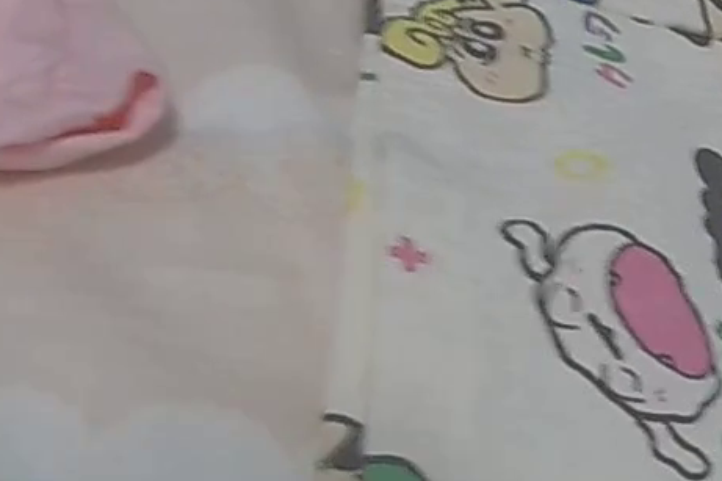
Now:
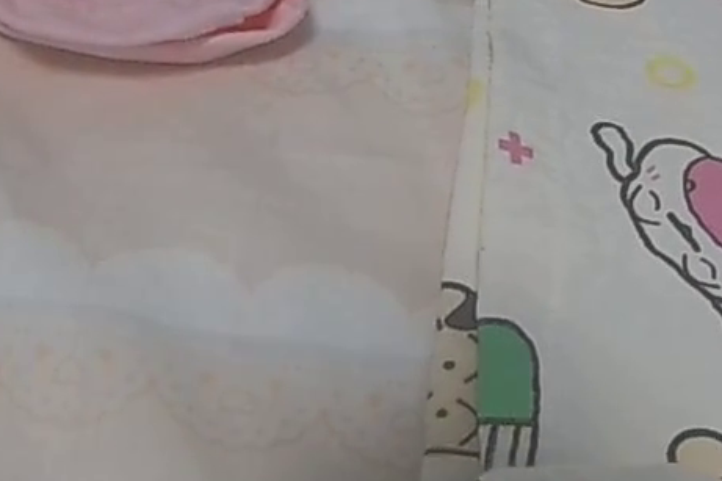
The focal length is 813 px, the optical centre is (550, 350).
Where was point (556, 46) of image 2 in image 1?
[452, 142]
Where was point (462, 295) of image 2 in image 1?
[347, 429]
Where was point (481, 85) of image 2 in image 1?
[362, 186]
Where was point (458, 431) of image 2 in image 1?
out of view
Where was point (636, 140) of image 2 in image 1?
[553, 231]
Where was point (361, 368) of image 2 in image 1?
out of view
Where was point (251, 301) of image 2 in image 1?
[99, 447]
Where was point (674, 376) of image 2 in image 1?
out of view
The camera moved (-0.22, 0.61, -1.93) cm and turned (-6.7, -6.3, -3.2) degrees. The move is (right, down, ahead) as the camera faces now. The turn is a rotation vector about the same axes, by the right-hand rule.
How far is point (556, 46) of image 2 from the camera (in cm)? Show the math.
Same point in image 1: (452, 142)
Lens distortion: too large to triangulate
Depth ≈ 17.6 cm
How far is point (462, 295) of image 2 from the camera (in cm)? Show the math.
Same point in image 1: (347, 429)
Lens distortion: small
With the camera's turn undone = (347, 429) rotated by (6.7, 6.3, 3.2) degrees = (439, 324)
Shift in y = 324 - 295 = 29 px
Pixels from centre = 324 - 350 = -26 px
Depth = (focal length * move down - pixels from centre * move ahead) / shift = (813 * 0.61 - (-26) * (-1.93)) / 29 = (495.93 - 50.18) / 29 = 445.75 / 29 = 15.4 cm
